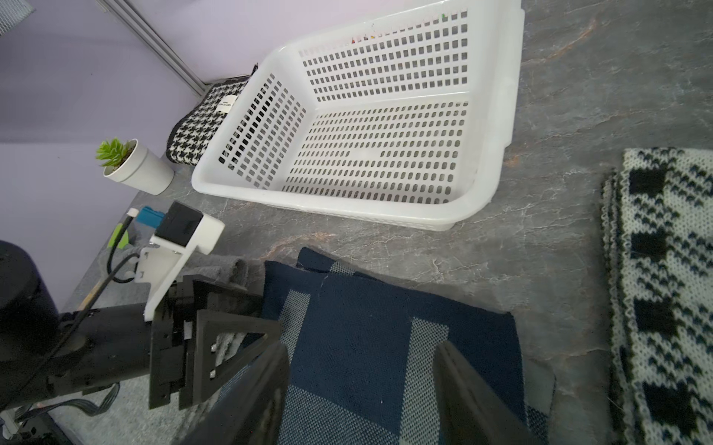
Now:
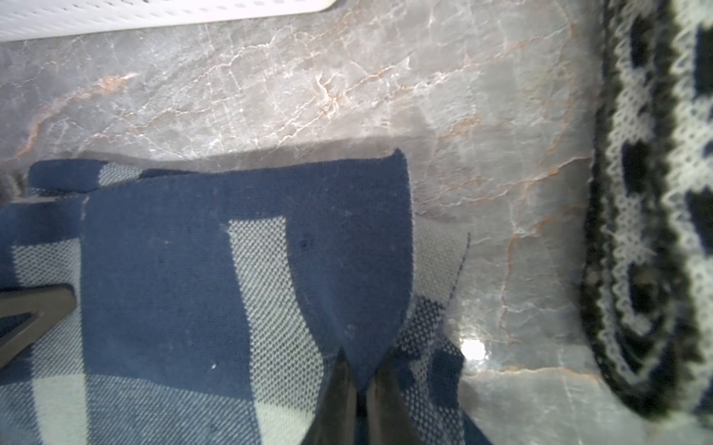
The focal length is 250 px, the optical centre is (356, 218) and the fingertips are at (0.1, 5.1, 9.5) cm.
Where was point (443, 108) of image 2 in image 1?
[507, 295]
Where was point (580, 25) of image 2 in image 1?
[592, 269]
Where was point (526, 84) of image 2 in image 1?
[560, 294]
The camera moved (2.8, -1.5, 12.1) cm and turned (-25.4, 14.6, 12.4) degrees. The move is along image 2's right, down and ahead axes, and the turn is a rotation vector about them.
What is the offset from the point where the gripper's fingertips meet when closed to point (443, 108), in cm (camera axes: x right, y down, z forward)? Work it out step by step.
In image 1: (507, 295)
Lens distortion: small, but non-square pixels can throw off triangulation
Depth ≈ 12.6 cm
Right of the camera ≈ 4.4 cm
Down from the camera ≈ -5.2 cm
Offset = (right, down, depth) − fingertips = (4.4, -5.2, 12.6) − (0.1, 5.1, 9.5) = (4.3, -10.3, 3.1) cm
Between the fingers? no
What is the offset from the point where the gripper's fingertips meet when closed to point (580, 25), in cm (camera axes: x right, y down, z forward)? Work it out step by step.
In image 1: (592, 269)
Lens distortion: small, but non-square pixels can throw off triangulation
Depth ≈ 11.4 cm
Right of the camera ≈ 10.3 cm
Down from the camera ≈ -8.3 cm
Offset = (right, down, depth) − fingertips = (10.3, -8.3, 11.4) − (0.1, 5.1, 9.5) = (10.2, -13.4, 1.9) cm
Between the fingers? no
